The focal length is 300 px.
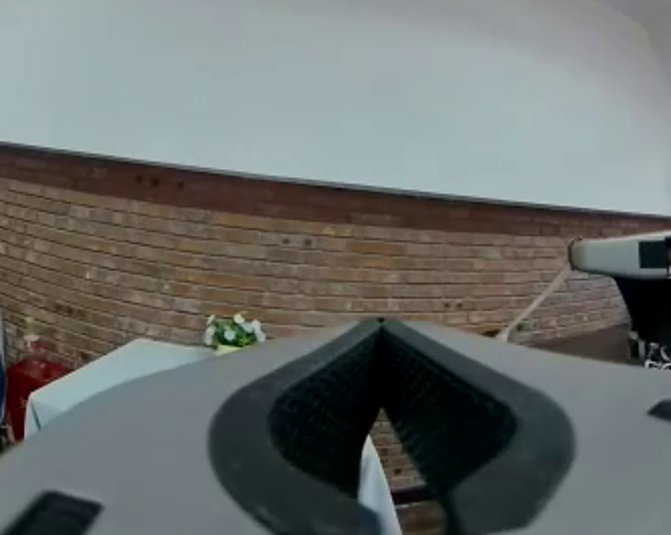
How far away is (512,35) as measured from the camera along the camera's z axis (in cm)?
108.4

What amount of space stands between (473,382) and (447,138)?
4.010ft

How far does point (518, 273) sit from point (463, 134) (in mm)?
709

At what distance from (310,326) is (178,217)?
2.166 feet

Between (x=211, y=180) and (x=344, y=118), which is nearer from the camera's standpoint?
(x=344, y=118)

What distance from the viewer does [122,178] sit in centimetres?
110.9

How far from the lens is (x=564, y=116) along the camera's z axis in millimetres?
1148

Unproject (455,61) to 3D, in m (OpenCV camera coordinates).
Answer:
(0.530, -0.890, 1.064)

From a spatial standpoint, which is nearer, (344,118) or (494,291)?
(344,118)

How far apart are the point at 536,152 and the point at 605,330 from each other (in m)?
1.11

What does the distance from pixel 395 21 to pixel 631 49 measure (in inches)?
76.36

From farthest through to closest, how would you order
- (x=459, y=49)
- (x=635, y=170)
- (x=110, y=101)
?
(x=635, y=170) → (x=459, y=49) → (x=110, y=101)

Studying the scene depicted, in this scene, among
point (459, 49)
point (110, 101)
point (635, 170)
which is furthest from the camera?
point (635, 170)

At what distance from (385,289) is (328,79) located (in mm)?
870

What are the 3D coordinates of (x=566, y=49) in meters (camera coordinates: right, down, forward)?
(1.325, -1.160, 1.127)

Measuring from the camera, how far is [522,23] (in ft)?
3.56

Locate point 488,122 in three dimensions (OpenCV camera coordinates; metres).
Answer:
(0.661, -0.601, 1.103)

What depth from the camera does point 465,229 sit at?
126.7cm

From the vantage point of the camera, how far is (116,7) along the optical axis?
89.1 centimetres

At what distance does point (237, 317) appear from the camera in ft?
3.46

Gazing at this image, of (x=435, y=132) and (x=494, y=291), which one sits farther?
(x=494, y=291)

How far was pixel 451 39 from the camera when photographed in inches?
41.50

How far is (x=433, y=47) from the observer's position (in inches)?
41.28
